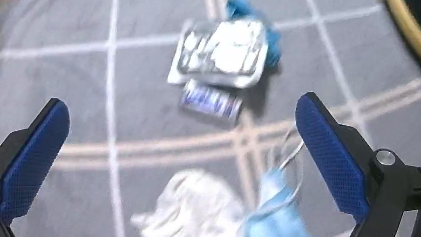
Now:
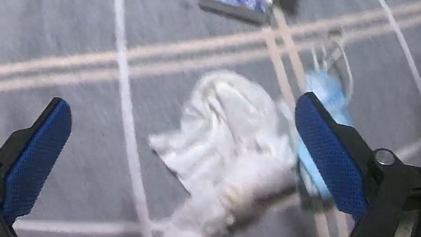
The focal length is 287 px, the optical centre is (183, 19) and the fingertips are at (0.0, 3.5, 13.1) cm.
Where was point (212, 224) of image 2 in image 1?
out of view
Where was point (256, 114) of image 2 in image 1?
[216, 204]
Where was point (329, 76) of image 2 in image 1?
[282, 172]
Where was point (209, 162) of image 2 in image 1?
out of view
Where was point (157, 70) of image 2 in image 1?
[140, 163]
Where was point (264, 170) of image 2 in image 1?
out of view
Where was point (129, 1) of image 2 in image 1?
[119, 101]
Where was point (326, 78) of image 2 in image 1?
[278, 176]
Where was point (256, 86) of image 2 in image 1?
[219, 182]
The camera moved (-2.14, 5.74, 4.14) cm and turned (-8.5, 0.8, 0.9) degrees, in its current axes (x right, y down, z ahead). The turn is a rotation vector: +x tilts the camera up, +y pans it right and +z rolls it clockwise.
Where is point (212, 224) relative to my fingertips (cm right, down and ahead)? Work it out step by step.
Match in image 1: out of view, so can't triangulate
Depth by eye ≈ 13.7 cm
Right of the camera ≈ 1.7 cm
Down from the camera ≈ 12.1 cm
Offset = (right, down, depth) − fingertips = (1.7, 12.1, 13.7) − (0.0, 3.5, 13.1) = (1.7, 8.6, 0.6) cm
If I closed now, would that point be between the fingertips? no
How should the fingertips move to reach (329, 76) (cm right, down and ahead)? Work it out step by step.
Match in image 1: (282, 172)
Lens distortion: noticeable, but triangulation still works here
With the camera's turn undone = (282, 172) rotated by (8.5, -0.8, -0.9) degrees = (273, 119)
Disparity in x = 273 − 329 = -56 px
Pixels from centre = 273 − 183 = 90 px
Depth = (focal length × move right − pixels from centre × move ahead) / disparity = (287 × (-2.14) − 90 × 4.14) / (-56) = (-614.18 − 372.6) / (-56) = -986.78 / (-56) = 17.6 cm
Right of the camera ≈ 10.0 cm
Down from the camera ≈ 3.9 cm
Offset = (right, down, depth) − fingertips = (10.0, 3.9, 17.6) − (0.0, 3.5, 13.1) = (10.0, 0.4, 4.5) cm
If I closed now, would that point be between the fingertips? no
